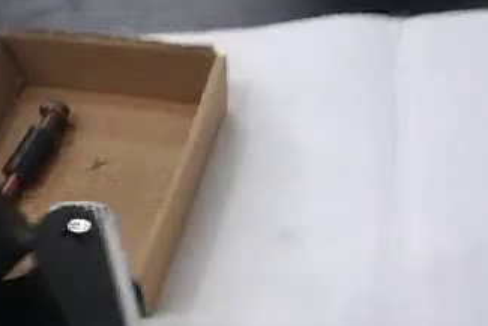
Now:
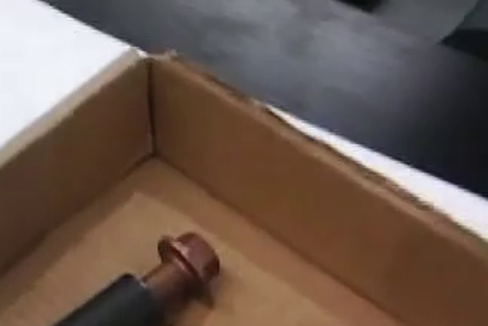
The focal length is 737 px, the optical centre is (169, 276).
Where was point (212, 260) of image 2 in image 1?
[66, 103]
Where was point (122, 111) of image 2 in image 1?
[1, 60]
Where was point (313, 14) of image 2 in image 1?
out of view
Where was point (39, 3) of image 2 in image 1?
out of view
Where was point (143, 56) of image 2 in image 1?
out of view
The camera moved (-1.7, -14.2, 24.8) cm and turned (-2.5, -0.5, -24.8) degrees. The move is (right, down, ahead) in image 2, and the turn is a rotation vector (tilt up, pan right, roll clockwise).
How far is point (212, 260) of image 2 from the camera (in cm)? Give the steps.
Same point in image 1: (66, 103)
Lens distortion: small
Without the rotation = (66, 103) rotated by (2.5, 0.5, 24.8) degrees = (161, 43)
Shift in y = 43 − 260 = -217 px
Pixels from centre = 43 − 276 = -233 px
Depth = (focal length × move down − pixels from centre × move ahead) / shift = (737 × (-14.2) − (-233) × 24.8) / (-217) = (-10465.4 − (-5778.4)) / (-217) = -4687 / (-217) = 21.6 cm
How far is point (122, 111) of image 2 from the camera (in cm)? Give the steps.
Same point in image 1: (1, 60)
Lens distortion: small
Without the rotation = (1, 60) rotated by (2.5, 0.5, 24.8) degrees = (119, -24)
Shift in y = -24 − 111 = -135 px
Pixels from centre = -24 − 276 = -300 px
Depth = (focal length × move down − pixels from centre × move ahead) / shift = (737 × (-14.2) − (-300) × 24.8) / (-135) = (-10465.4 − (-7440)) / (-135) = -3025.4 / (-135) = 22.4 cm
